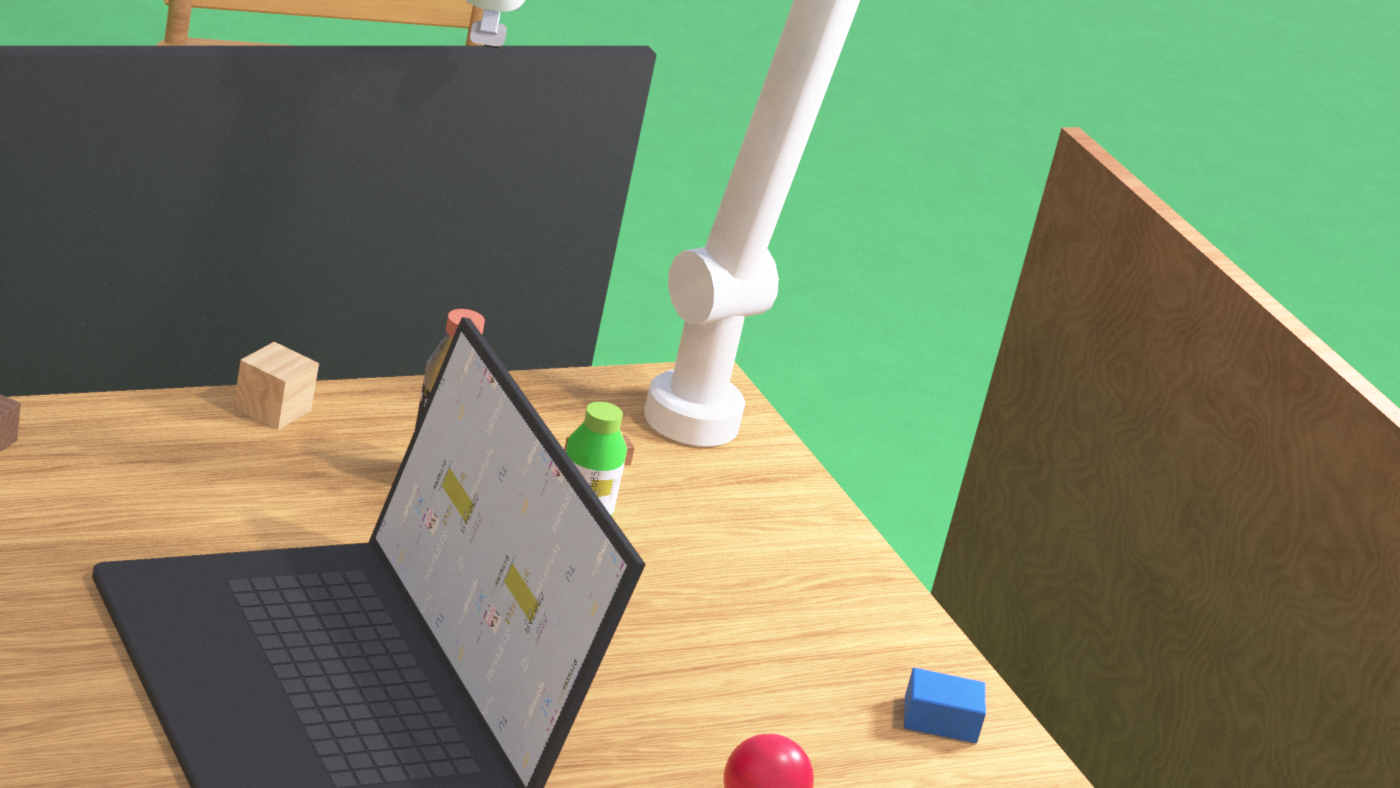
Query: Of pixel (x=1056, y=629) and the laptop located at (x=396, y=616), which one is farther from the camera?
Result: pixel (x=1056, y=629)
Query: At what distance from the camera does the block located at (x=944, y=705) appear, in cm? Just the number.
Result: 241
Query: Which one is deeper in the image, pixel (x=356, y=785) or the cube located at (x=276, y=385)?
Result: cube located at (x=276, y=385)
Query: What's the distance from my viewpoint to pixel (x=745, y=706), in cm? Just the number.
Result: 241
